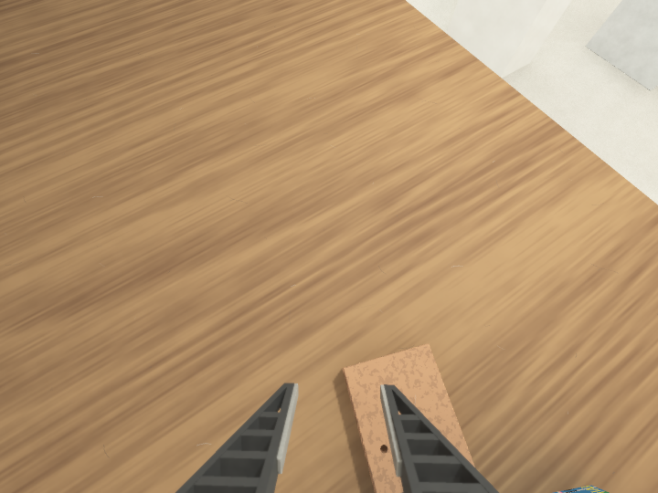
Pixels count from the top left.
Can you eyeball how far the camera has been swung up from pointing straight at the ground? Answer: 23°
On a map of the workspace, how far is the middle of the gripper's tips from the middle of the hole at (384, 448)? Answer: 4.5cm
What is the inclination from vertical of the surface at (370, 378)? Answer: 90°
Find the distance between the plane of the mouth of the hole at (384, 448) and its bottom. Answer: 0.5cm
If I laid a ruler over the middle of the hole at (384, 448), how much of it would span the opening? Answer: 0.4cm
